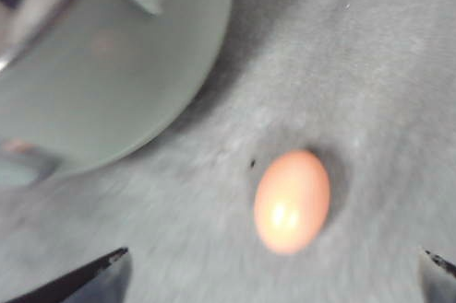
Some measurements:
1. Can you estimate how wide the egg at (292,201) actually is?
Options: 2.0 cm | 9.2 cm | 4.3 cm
4.3 cm
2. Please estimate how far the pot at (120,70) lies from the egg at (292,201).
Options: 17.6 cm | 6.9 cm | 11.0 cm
11.0 cm
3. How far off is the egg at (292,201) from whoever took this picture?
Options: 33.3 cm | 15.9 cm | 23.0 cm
23.0 cm
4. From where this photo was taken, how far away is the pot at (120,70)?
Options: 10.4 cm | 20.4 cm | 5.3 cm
20.4 cm
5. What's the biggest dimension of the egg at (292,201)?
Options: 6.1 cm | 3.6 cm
6.1 cm
